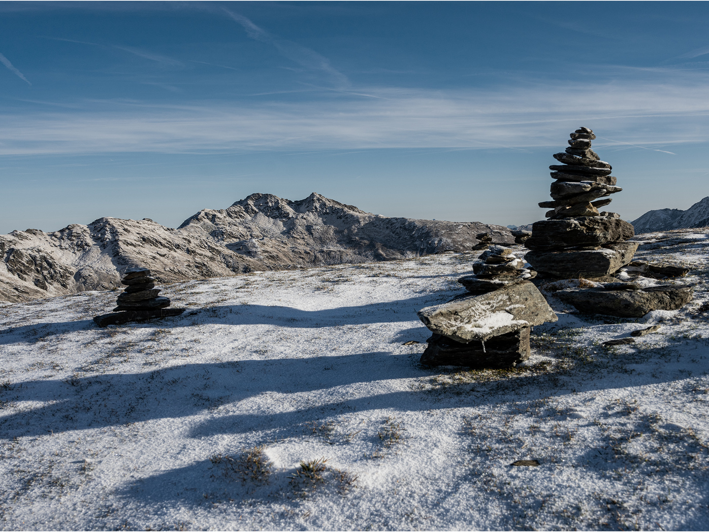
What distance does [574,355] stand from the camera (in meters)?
14.5

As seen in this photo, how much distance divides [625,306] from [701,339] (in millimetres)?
2914

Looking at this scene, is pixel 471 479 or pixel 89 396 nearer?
pixel 471 479

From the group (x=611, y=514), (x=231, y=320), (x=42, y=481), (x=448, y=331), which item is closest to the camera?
(x=611, y=514)

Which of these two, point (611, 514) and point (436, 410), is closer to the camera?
point (611, 514)

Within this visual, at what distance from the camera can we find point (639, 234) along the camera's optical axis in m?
42.4

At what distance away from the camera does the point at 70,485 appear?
9.14 metres

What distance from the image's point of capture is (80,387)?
45.8ft

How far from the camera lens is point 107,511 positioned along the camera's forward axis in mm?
8335

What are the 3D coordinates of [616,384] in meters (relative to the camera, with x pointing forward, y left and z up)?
(12.09, -7.60, -3.45)

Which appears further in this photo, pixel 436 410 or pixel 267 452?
pixel 436 410

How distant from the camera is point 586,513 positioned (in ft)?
24.9

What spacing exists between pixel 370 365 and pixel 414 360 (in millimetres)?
1666

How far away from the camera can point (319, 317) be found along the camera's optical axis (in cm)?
2160

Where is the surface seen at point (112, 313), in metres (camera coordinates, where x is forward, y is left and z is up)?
(21.57, 12.88, -2.55)

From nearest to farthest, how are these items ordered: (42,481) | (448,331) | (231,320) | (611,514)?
(611,514) < (42,481) < (448,331) < (231,320)

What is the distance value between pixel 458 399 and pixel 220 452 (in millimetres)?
6752

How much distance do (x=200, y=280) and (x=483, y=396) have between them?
28450 mm

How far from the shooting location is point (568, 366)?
13.7 meters

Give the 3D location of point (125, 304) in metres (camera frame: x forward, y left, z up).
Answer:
(21.50, 12.17, -2.07)

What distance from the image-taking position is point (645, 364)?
13139 mm

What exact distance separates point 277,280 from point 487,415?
23513 mm

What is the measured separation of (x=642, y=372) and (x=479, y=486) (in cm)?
751
